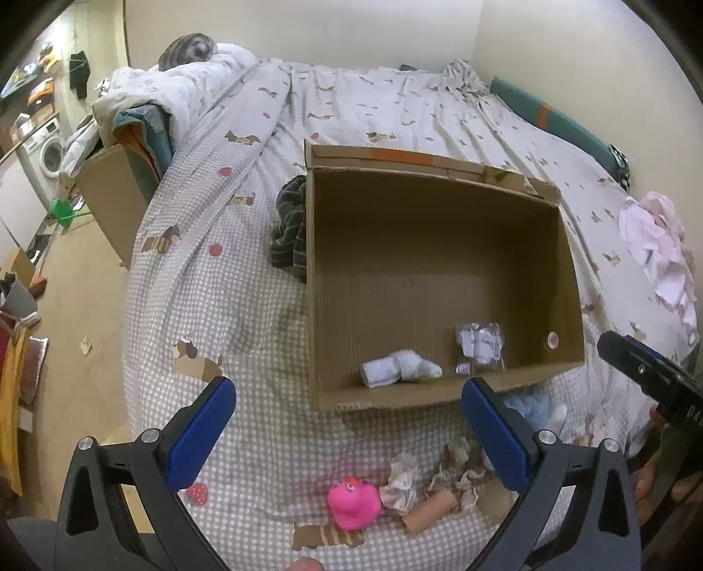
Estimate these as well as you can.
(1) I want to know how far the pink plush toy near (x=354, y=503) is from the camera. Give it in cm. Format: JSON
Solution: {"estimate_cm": 16.2}
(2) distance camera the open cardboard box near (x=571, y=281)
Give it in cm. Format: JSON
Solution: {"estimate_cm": 22.4}
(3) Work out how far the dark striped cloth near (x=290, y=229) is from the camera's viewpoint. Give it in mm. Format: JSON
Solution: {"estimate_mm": 308}
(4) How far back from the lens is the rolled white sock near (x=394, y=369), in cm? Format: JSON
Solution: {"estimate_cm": 25.6}
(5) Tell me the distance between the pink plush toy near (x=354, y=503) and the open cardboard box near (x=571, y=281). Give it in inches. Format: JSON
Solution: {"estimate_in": 12.0}
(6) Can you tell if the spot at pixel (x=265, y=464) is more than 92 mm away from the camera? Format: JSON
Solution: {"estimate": true}
